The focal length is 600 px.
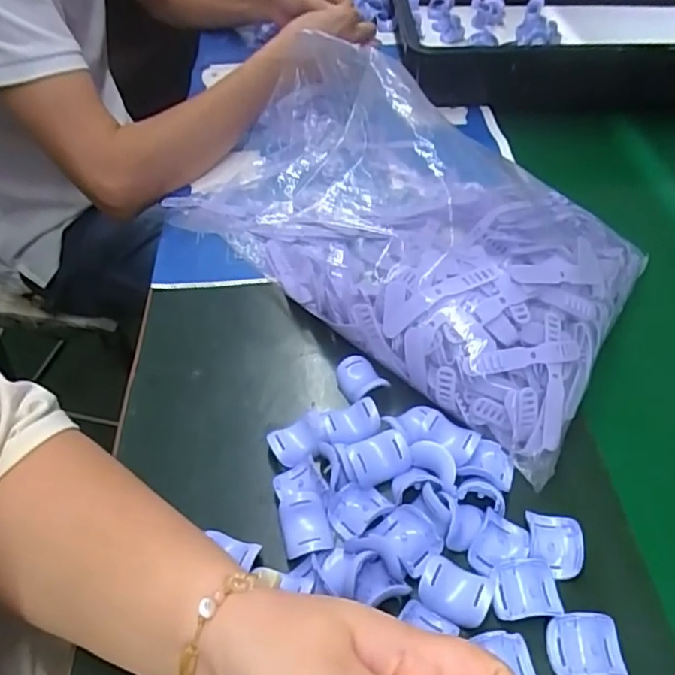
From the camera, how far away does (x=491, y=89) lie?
0.744 metres

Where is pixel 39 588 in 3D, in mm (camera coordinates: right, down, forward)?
(-150, 127, 301)

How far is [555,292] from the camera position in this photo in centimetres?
43.5

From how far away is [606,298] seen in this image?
1.525 ft

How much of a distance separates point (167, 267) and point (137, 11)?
2.258ft

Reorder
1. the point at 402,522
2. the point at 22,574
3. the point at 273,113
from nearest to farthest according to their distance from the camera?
the point at 22,574 → the point at 402,522 → the point at 273,113

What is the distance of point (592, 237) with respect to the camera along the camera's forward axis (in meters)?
0.510

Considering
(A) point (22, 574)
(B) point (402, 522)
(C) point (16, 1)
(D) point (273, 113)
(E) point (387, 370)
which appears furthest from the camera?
(D) point (273, 113)

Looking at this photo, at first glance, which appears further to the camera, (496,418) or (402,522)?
(496,418)

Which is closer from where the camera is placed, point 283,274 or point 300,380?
point 300,380

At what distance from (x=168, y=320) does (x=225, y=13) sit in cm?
67.2

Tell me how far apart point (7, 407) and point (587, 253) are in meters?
0.426

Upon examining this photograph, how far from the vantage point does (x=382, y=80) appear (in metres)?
0.486

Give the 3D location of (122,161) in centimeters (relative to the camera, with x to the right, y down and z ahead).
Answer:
(-20.8, -17.1, 57.6)

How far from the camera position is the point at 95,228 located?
2.614ft

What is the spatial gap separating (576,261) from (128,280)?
0.549m

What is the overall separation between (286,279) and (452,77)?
395mm

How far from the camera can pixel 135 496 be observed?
32.8 cm

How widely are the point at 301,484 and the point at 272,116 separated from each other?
1.593 ft

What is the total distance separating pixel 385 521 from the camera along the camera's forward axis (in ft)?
1.213

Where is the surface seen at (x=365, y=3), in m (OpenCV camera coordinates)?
(0.044, -0.518, 0.924)

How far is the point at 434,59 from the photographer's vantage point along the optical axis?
2.333 ft

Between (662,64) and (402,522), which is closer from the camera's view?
(402,522)
